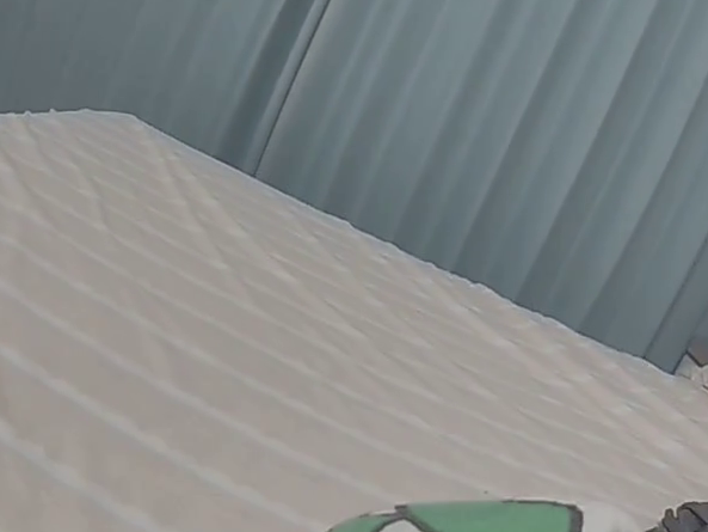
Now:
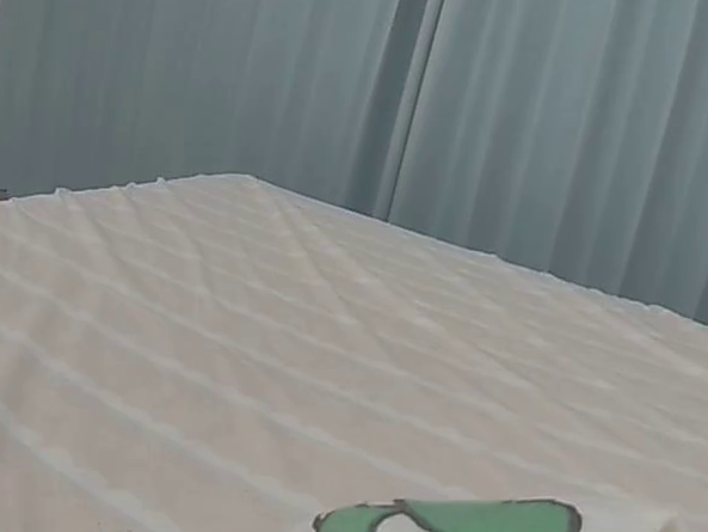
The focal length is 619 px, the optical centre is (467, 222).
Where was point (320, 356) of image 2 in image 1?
[200, 294]
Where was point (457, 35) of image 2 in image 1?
[346, 12]
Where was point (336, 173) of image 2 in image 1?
[213, 122]
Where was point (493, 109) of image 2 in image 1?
[367, 86]
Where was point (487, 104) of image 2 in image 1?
[362, 81]
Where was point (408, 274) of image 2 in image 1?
[272, 229]
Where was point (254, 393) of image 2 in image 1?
[151, 318]
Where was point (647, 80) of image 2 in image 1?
[508, 84]
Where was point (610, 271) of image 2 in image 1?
[449, 247]
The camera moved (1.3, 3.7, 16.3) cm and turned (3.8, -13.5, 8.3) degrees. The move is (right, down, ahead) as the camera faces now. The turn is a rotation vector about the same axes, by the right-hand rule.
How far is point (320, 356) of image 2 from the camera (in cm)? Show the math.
Match in image 1: (200, 294)
Lens distortion: too large to triangulate
Depth by eye ≈ 58.2 cm
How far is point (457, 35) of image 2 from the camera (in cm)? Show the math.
Match in image 1: (346, 12)
Lens distortion: too large to triangulate
Depth by eye ≈ 148.1 cm
